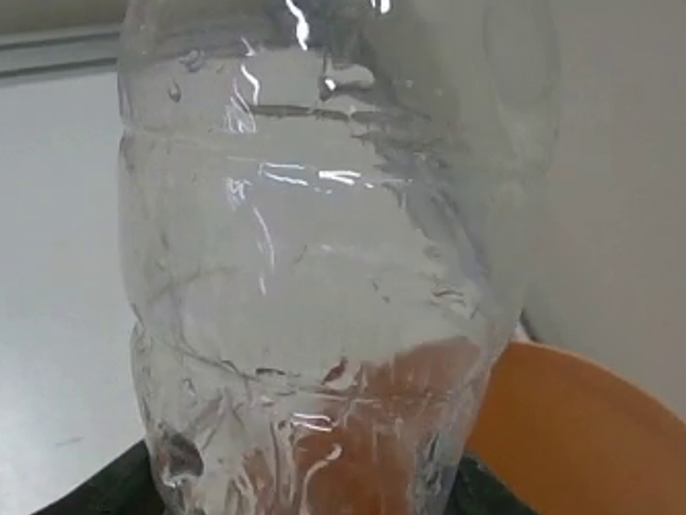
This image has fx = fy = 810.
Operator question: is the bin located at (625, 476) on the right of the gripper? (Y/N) Y
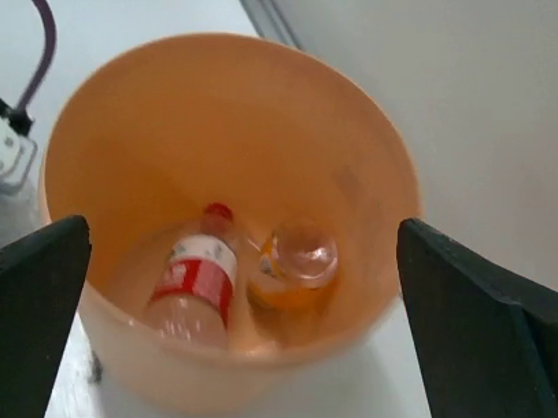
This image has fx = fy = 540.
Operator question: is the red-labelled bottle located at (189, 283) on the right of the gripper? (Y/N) N
